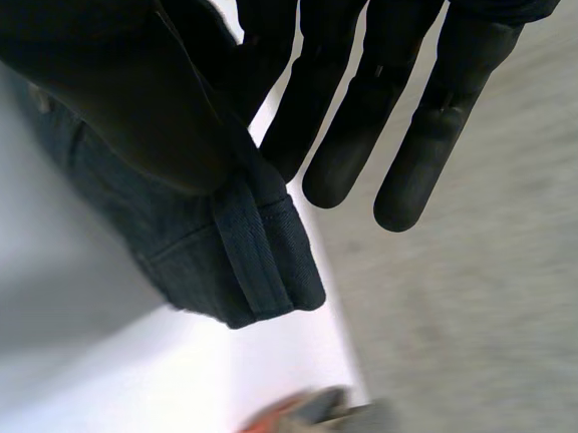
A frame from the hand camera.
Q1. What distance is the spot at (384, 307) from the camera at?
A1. Roughly 74.5 cm from the viewpoint.

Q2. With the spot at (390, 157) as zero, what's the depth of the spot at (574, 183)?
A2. Looks like -13.2 cm.

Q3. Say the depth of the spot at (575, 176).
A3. Roughly 61.0 cm from the viewpoint.

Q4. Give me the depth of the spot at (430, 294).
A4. Around 70.7 cm.

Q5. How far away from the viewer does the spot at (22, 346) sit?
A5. Roughly 28.5 cm.

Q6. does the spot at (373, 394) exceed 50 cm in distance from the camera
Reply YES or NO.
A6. YES

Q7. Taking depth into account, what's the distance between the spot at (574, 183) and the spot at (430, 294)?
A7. Roughly 27.9 cm.

